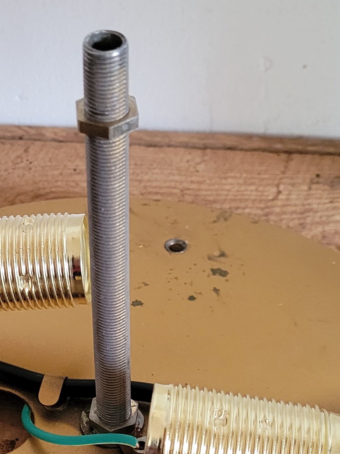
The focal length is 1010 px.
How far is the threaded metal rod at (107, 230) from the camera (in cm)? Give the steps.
Opposite edges: (107, 29), (107, 431)
True size: about 10.1 cm
Size in the image = 431 - 29 = 402 px
Depth = focal length * true size / size in the image = 1010 * 10.1 / 402 = 25.4 cm
